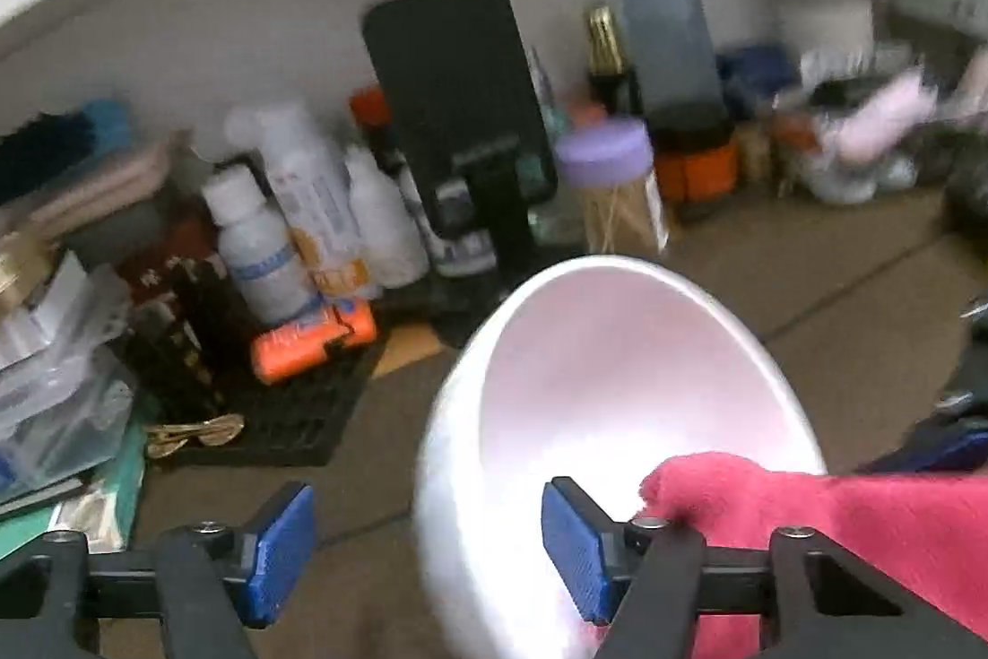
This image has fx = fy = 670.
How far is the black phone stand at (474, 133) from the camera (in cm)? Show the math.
True size ≈ 6.8 cm
Opposite edges: (402, 156), (542, 112)
Size in the image = √((542 − 402)² + (156 − 112)²) = 147 px
Distance = focal length × true size / size in the image = 670 × 6.8 / 147 = 31.0 cm
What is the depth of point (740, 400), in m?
0.177
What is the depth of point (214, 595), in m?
0.081
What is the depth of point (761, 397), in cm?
17.5
